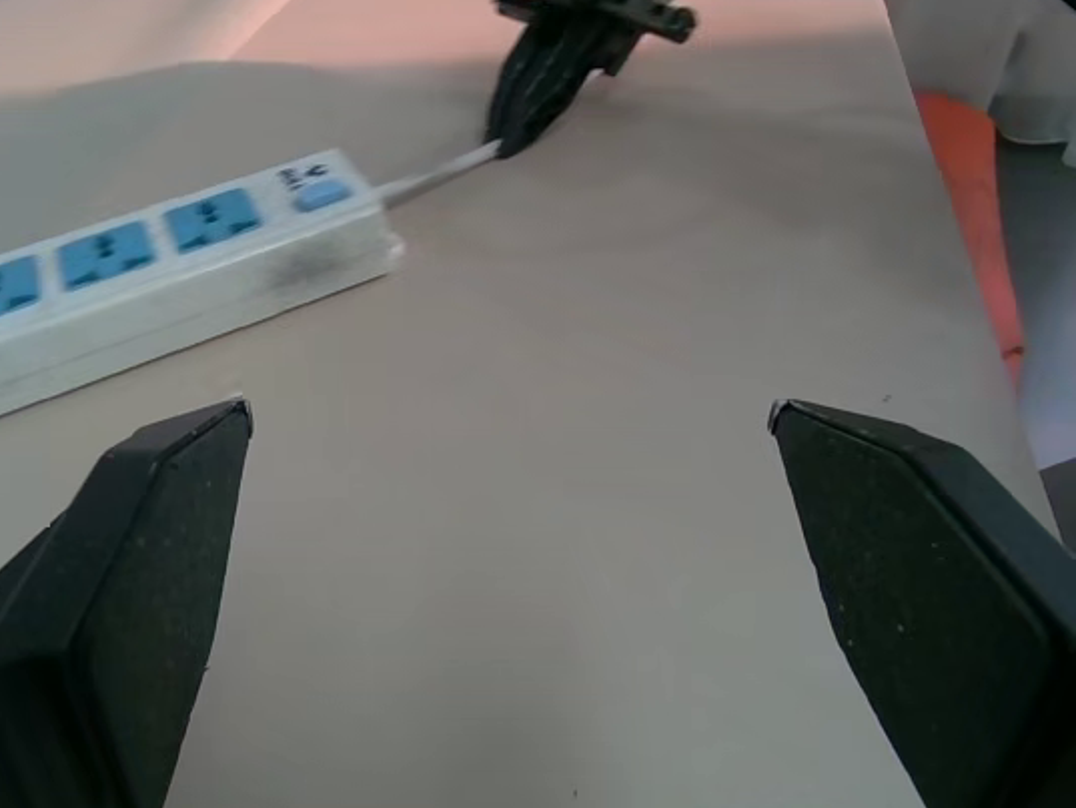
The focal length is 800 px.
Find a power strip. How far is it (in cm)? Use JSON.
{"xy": [19, 327], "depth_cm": 27.2}
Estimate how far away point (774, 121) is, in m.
0.38
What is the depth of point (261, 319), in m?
0.31
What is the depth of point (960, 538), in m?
0.07
